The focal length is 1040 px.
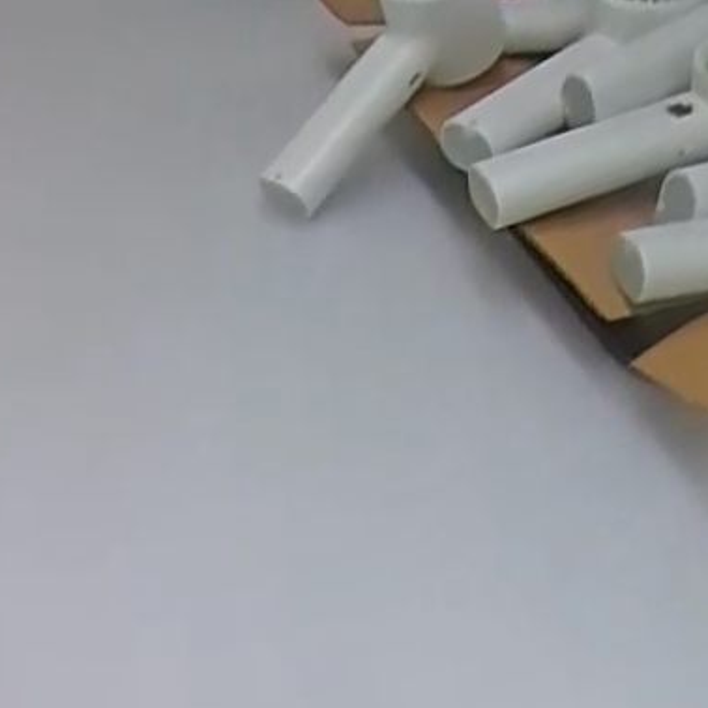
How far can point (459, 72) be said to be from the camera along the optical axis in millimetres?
569

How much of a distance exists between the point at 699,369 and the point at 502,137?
0.17 meters

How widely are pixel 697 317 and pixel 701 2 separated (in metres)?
0.20

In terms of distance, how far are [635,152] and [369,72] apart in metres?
0.15

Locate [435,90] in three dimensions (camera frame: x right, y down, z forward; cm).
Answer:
(4.2, -13.6, 55.5)

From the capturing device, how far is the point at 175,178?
1.25m

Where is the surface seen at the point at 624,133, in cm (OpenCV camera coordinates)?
(11.9, -9.7, 47.7)

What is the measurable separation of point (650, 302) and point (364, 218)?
172mm

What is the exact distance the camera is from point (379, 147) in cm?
55.4

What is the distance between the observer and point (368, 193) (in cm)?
54.3

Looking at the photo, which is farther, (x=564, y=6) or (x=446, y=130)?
(x=564, y=6)

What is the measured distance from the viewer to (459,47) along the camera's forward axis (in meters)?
0.56

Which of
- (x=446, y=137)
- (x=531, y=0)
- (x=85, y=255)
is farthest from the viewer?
(x=85, y=255)

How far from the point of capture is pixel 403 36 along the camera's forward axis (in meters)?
0.55

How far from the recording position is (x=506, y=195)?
18.43 inches

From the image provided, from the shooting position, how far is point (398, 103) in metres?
0.55

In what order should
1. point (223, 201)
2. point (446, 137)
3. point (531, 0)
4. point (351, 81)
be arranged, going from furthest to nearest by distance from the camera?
point (223, 201), point (531, 0), point (351, 81), point (446, 137)

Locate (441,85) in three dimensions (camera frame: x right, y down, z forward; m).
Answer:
(0.045, -0.141, 0.564)

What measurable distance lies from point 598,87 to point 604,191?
2.50 inches

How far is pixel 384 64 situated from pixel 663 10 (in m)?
0.14

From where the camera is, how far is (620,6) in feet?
1.76

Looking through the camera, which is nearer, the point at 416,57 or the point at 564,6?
the point at 416,57

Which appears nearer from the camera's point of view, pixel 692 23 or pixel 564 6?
pixel 692 23
